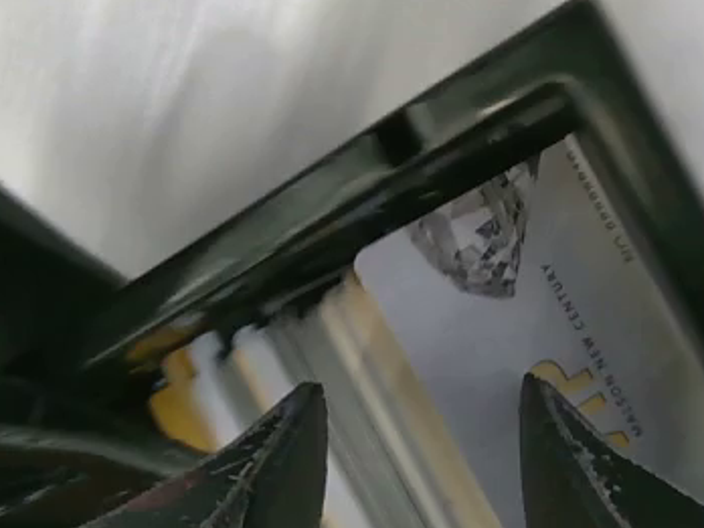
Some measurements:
Judge whether the spot at (116, 122) lies more than 5 in away from the camera. Answer yes or no.
Answer:
yes
Say the depth of the spot at (581, 276).
Answer:
5.7 in
depth of the spot at (668, 17)
Answer:
6.8 in
Given the spot at (508, 225) and the spot at (266, 19), return the one closer to the camera.
Answer:
the spot at (508, 225)
